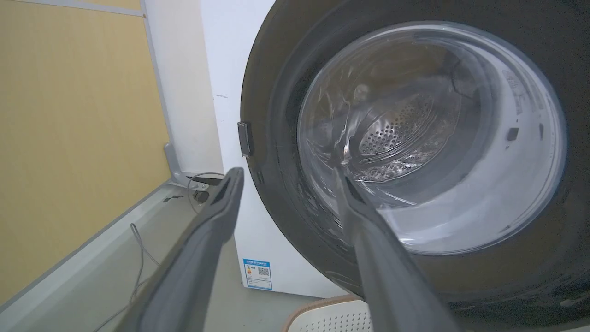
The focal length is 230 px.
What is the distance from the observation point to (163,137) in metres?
0.994

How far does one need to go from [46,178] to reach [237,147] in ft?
2.030

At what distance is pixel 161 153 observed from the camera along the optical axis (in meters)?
0.994

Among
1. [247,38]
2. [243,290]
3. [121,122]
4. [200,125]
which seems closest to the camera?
[247,38]

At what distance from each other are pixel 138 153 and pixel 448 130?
1.019 metres

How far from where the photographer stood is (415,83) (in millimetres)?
360

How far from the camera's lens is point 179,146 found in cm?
107.0

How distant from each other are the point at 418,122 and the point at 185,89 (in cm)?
90.2

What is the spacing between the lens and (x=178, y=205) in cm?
101.8

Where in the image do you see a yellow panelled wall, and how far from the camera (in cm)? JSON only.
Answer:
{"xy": [69, 139], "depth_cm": 64.3}

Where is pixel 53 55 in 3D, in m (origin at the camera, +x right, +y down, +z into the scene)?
(-0.651, -0.292, 0.573)

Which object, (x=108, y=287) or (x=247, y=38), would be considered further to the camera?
(x=108, y=287)

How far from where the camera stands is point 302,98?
363 mm

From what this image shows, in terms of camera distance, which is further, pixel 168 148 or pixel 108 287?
pixel 168 148

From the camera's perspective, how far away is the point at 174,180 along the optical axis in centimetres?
107.3

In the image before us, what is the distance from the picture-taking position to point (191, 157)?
3.564ft

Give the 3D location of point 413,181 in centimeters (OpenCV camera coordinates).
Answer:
(23.3, 3.8, 42.3)

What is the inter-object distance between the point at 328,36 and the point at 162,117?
2.996ft
